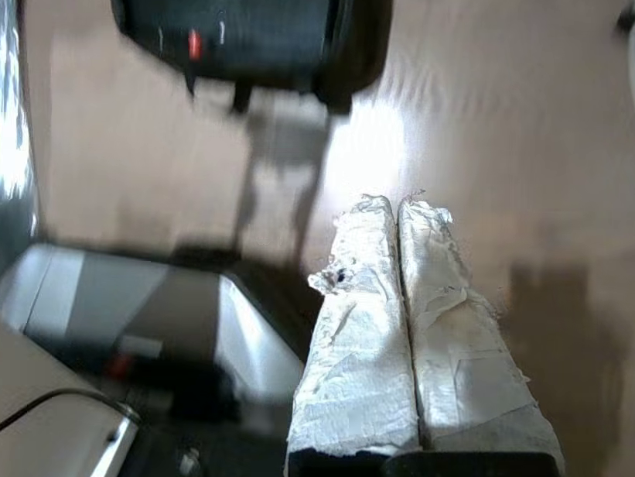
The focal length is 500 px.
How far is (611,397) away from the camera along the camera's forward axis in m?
0.693

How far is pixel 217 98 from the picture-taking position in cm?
78.1

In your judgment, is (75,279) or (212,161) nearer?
(75,279)

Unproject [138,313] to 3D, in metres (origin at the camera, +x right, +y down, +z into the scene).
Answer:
(-0.195, 0.083, 0.561)

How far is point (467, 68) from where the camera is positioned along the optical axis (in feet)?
2.273

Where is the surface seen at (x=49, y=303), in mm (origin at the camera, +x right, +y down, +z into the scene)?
(-304, 75, 586)

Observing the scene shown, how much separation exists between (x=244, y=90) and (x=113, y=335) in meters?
0.400

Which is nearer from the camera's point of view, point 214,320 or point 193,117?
point 214,320

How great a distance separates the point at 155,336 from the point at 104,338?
0.061 metres

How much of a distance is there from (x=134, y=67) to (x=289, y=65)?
0.335m

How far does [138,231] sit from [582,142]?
2.262 ft

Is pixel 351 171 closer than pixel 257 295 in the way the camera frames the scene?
No

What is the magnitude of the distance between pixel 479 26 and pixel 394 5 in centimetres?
12.5

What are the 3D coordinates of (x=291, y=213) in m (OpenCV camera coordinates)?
(-0.038, -0.038, 0.772)

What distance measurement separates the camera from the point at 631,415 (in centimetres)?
68.9

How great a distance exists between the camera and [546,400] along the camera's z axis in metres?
0.716

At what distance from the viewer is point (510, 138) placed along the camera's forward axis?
2.256 feet

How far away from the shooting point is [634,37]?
63.7cm

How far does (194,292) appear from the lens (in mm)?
545

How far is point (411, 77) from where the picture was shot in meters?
0.712

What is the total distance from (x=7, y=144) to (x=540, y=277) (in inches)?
33.97
